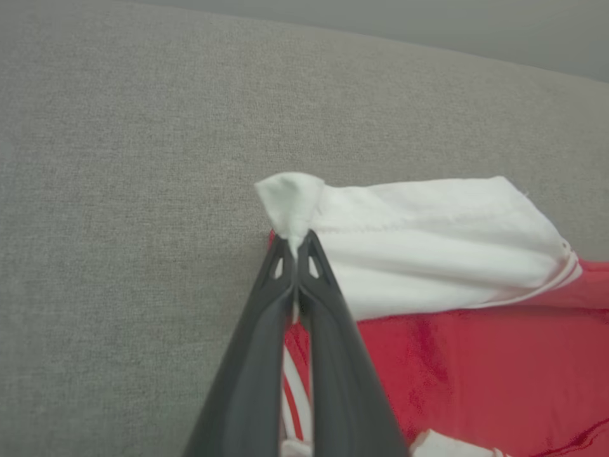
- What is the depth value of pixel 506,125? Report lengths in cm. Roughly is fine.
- approx. 31 centimetres
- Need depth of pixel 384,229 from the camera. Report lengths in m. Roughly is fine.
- approx. 0.17 metres
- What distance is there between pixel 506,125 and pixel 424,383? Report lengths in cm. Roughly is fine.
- approx. 26 centimetres
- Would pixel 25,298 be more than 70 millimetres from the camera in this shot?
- yes
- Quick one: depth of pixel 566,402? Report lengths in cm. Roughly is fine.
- approx. 21 centimetres
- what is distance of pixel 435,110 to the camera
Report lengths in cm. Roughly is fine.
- approx. 29 centimetres
